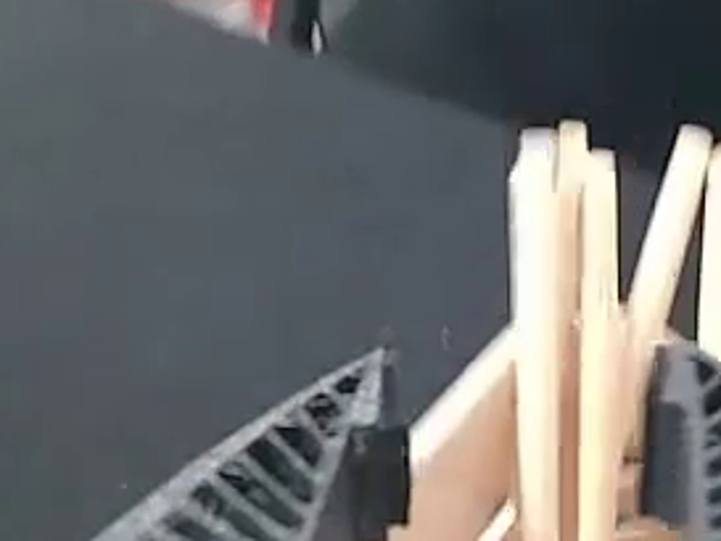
From where the camera is, is the spot at (294, 341) the more distant one compared to the spot at (262, 130)?
A. No B. Yes
Answer: A.
Depth to the spot at (386, 106), please.
A. 0.44 metres B. 0.24 metres C. 0.78 metres
Answer: A.
Checking: how far is the spot at (143, 233) from my camera right now?
A. 0.58 metres B. 0.40 metres
Answer: B.
